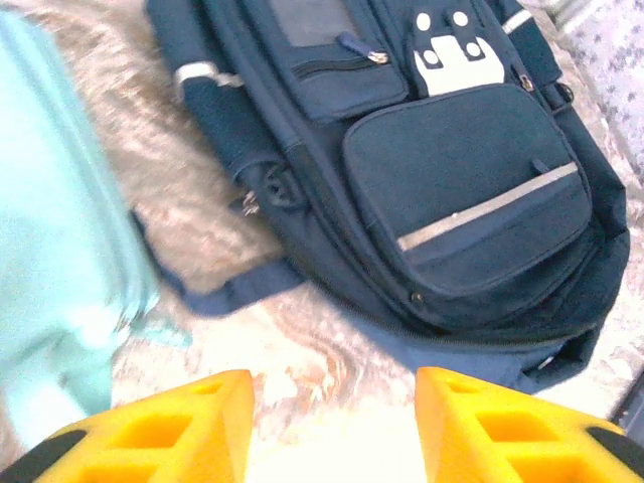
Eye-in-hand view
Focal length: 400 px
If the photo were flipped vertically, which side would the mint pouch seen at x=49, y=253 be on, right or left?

Left

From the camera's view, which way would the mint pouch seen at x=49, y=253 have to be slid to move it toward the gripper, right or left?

Right

